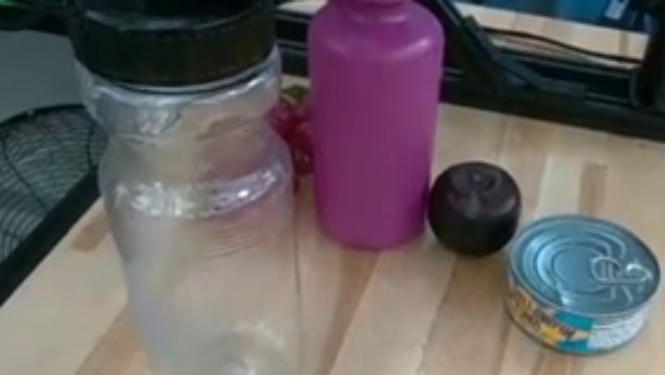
Could you tell me the width of the dark plum seen at (475,208) (centimeters)? No need to be exact. Reply in plain English. 5 centimetres wide.
What's the 3D distance the pink bottle seen at (376,93) to the dark plum seen at (475,208) (centimeters)? No need to be exact. Reply in plain English. Around 9 centimetres.
